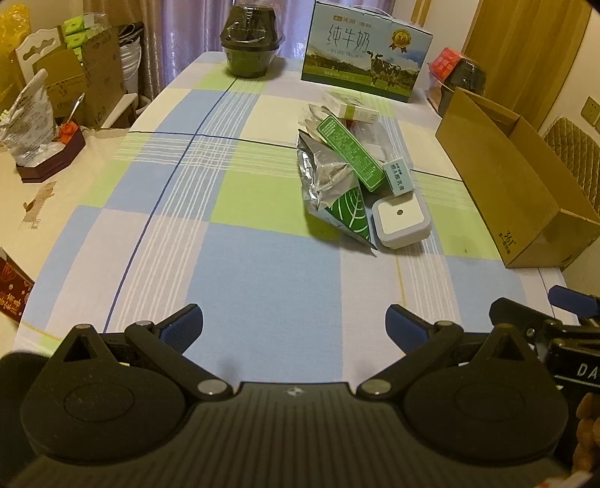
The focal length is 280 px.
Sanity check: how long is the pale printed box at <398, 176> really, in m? 0.039 m.
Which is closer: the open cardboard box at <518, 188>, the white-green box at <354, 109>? The open cardboard box.
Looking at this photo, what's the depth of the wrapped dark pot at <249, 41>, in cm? 46.2 cm.
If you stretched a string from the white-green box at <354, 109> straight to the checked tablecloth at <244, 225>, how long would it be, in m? 0.260 m.
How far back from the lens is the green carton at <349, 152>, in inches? 13.3 in.
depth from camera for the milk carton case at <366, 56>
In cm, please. 51.9 cm.
